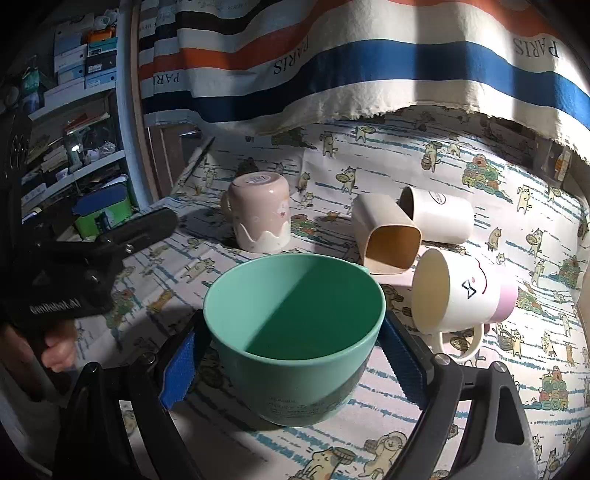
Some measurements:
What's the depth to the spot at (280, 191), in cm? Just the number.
27.5
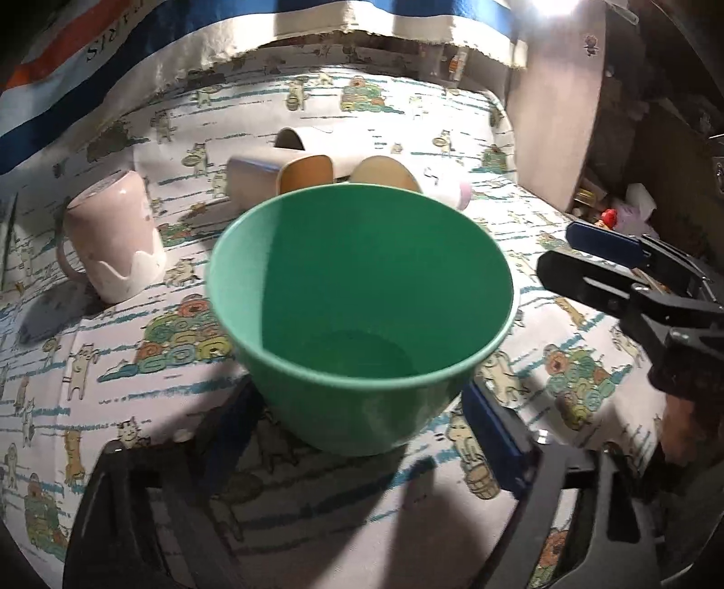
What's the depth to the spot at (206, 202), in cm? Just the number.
29.7
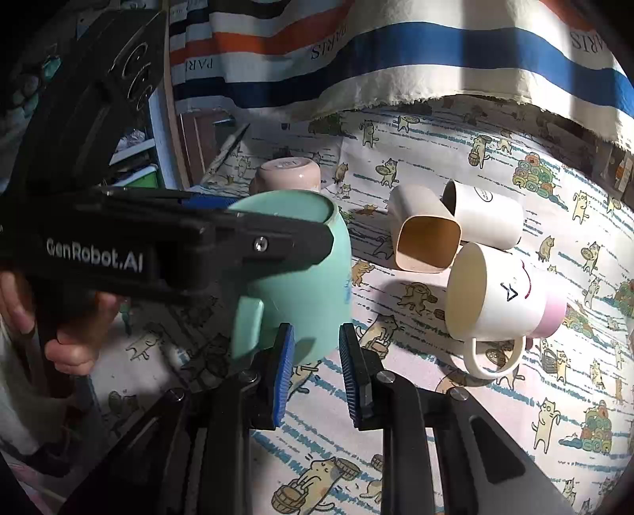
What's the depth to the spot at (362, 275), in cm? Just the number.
25.2
